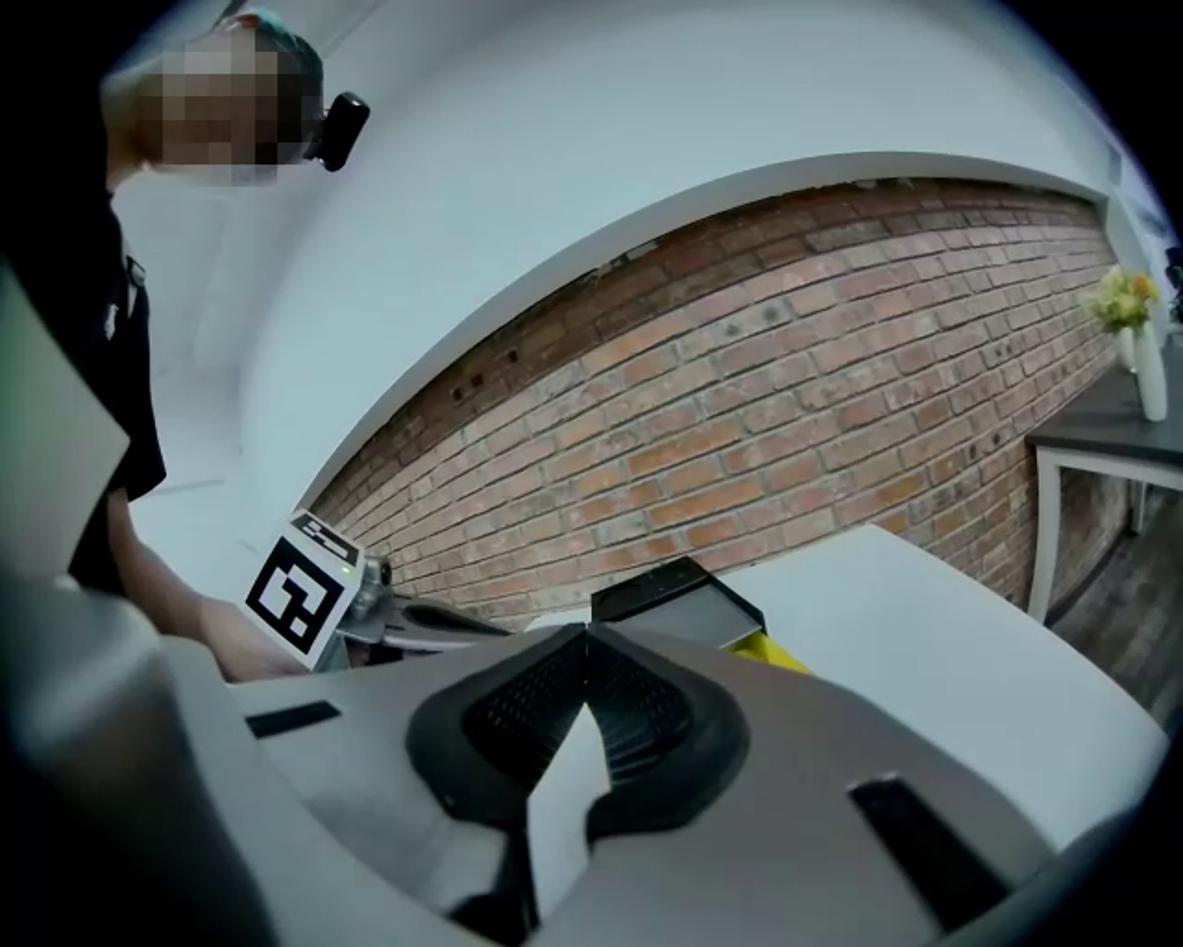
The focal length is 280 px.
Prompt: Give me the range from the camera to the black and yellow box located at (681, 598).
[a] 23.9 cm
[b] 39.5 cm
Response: [b]

